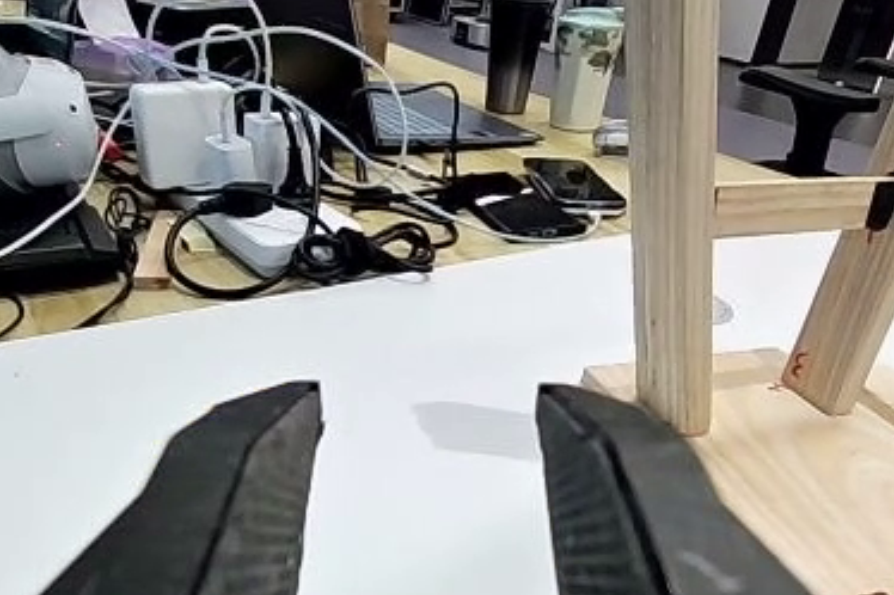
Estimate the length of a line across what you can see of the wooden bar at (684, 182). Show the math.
True size: about 3.3 cm
Endpoints: (632, 182), (713, 182)
Size in the image = 713 - 632 = 81 px
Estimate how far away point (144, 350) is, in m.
0.417
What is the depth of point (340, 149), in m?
0.832
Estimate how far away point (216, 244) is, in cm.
57.0
